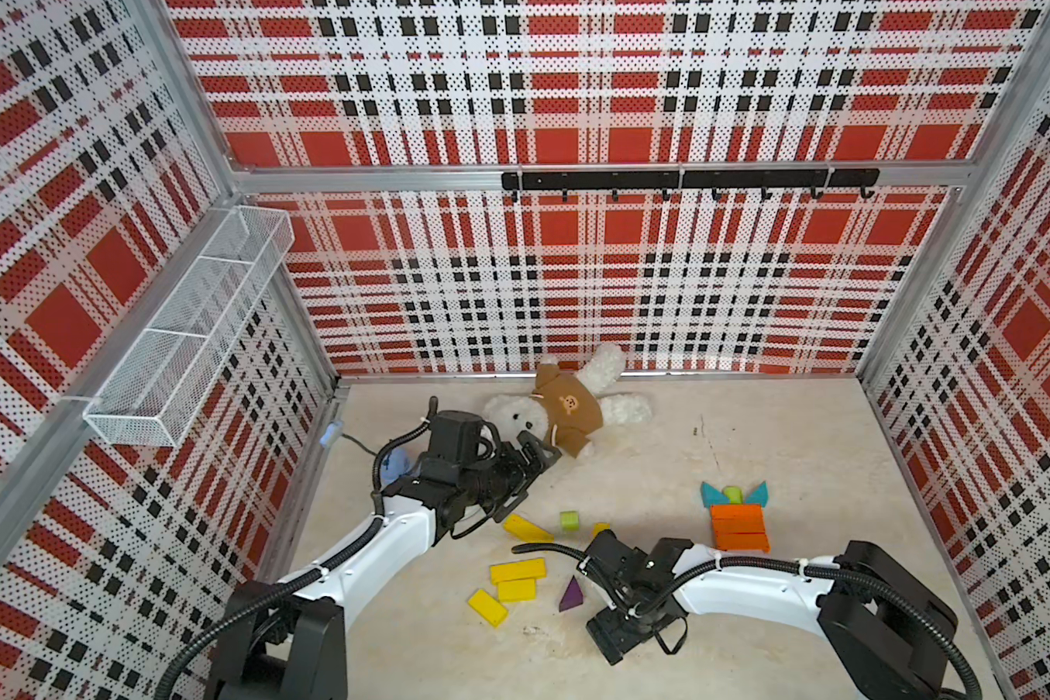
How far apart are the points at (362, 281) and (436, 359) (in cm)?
23.9
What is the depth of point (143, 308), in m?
0.73
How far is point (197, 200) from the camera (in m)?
0.86
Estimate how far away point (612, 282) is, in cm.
111.1
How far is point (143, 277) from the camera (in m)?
0.75
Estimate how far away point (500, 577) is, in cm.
92.6
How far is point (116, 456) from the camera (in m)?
0.70
